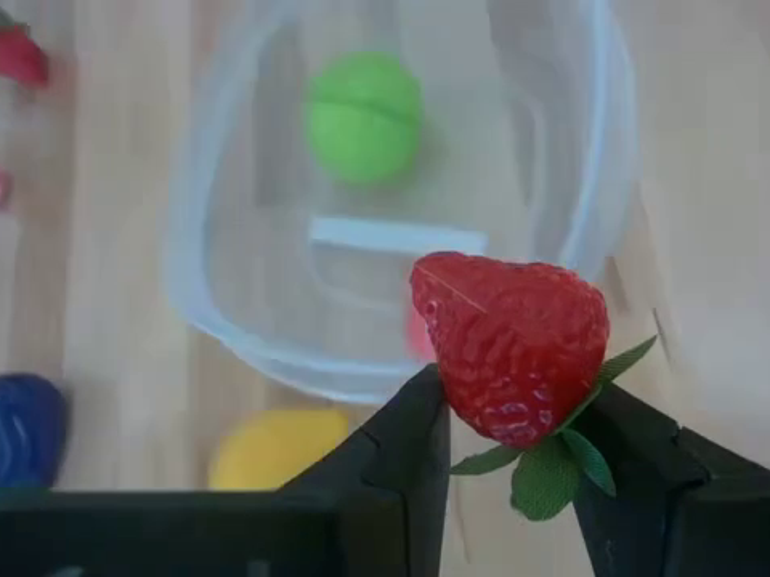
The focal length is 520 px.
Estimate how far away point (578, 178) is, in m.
0.205
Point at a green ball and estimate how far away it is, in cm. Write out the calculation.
Pixel: (363, 106)
Opposite edges: (364, 52), (364, 183)
Size in pixels = 183 - 52 = 131 px
Real size ≈ 5.1 cm
Depth = focal length * real size / size in pixels = 520 * 5.1 / 131 = 20.2 cm
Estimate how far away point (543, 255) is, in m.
0.204
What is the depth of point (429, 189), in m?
0.227
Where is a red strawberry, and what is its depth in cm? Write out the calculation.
Pixel: (517, 314)
Opposite edges: (493, 438), (514, 265)
Size in pixels = sqrt((514 - 493)^2 + (438 - 265)^2) = 174 px
Real size ≈ 3.1 cm
Depth = focal length * real size / size in pixels = 520 * 3.1 / 174 = 9.3 cm
